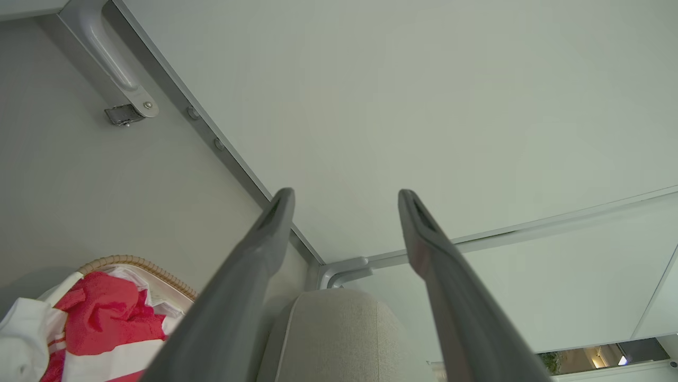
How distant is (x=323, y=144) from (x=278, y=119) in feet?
0.41

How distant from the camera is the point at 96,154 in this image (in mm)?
443

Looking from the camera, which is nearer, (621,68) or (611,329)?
(621,68)

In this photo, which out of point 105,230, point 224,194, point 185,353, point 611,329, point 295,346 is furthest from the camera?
point 611,329

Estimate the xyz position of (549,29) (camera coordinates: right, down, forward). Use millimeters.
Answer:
(372, -270, 438)

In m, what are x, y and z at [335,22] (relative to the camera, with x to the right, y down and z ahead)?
(-0.007, -0.300, 0.478)

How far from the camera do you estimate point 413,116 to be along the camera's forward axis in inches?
22.77

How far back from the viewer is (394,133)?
611 mm

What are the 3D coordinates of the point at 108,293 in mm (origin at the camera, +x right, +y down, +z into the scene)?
(-262, 127, 279)

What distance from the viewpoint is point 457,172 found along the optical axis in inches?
26.14

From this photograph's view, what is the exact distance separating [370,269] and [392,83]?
2.164 ft

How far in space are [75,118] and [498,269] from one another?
3.917 feet

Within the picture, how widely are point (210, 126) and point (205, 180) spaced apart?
0.14m

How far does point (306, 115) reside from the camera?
599 mm

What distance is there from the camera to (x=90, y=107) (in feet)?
1.48

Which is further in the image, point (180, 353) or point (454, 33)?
point (454, 33)

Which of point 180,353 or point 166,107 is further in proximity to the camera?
point 166,107

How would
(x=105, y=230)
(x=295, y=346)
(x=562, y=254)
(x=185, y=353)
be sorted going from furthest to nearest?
(x=562, y=254) → (x=295, y=346) → (x=105, y=230) → (x=185, y=353)

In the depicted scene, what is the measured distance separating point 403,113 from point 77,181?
2.039 ft

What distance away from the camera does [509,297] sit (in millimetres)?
981

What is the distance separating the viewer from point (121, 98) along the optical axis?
46.9cm

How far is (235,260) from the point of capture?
73 mm

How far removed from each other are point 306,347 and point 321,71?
1.944 ft
